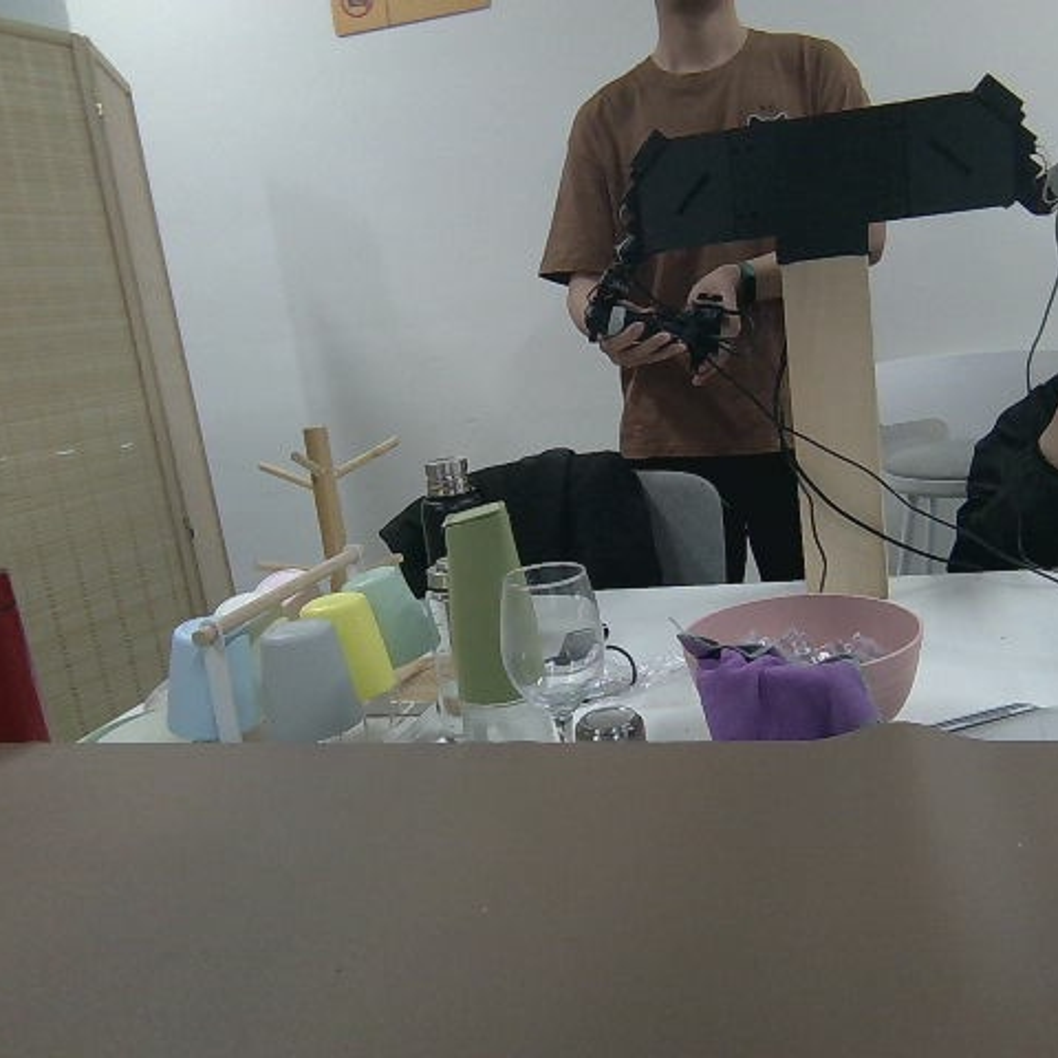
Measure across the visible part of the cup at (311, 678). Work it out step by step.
True span: about 6.5 cm
Endpoints: (261, 691), (347, 669)
Apparent span = sqrt((347 - 261)^2 + (691 - 669)^2) = 89 px
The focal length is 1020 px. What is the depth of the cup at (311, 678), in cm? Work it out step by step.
Distance from the camera = focal length * true span / apparent span = 1020 * 6.5 / 89 = 74.5 cm
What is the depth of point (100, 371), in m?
1.846
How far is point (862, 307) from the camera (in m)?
1.138
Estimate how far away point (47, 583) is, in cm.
173.9
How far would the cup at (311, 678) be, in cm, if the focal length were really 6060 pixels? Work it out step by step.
Distance from the camera = focal length * true span / apparent span = 6060 * 6.5 / 89 = 442.6 cm
